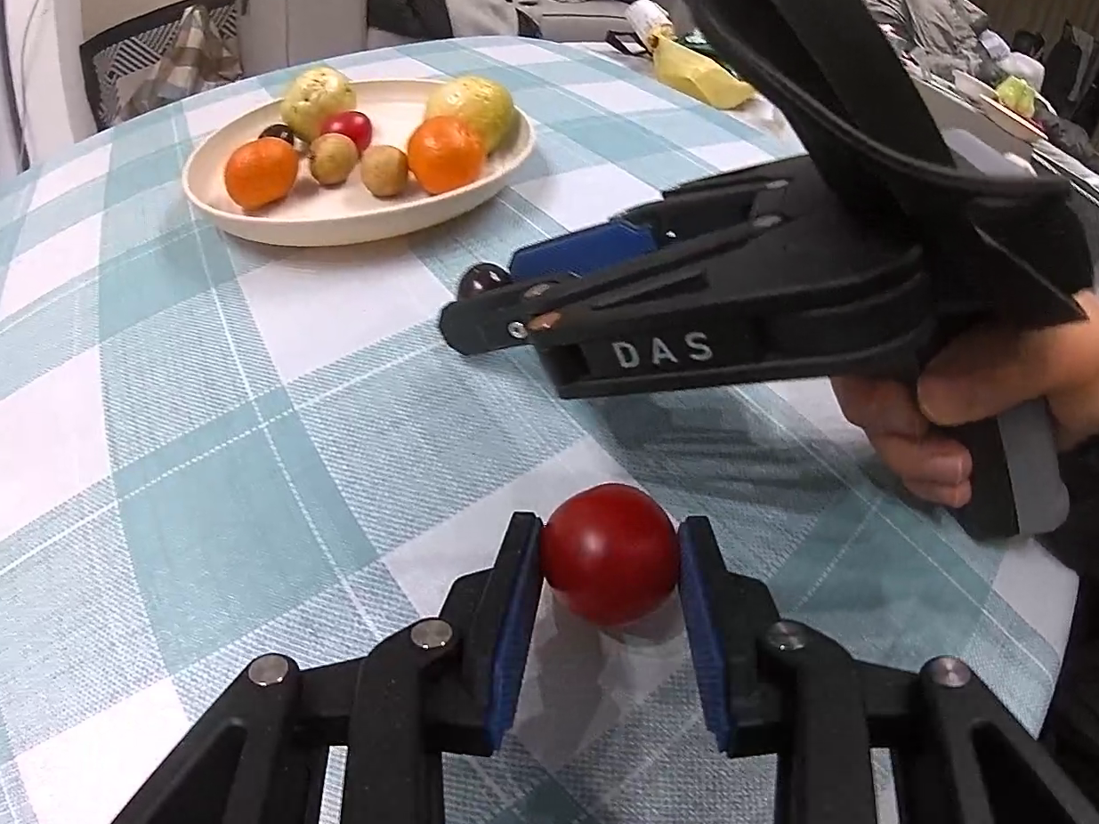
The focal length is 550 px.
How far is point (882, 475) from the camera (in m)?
0.212
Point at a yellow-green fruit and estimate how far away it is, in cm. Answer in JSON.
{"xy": [483, 105], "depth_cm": 30.1}
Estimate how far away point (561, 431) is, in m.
0.200
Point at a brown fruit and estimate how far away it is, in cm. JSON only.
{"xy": [330, 153], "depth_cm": 27.0}
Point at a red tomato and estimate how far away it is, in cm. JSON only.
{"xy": [607, 546], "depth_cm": 11.6}
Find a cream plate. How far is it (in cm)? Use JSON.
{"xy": [291, 225], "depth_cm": 21.6}
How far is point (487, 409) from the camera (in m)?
0.203
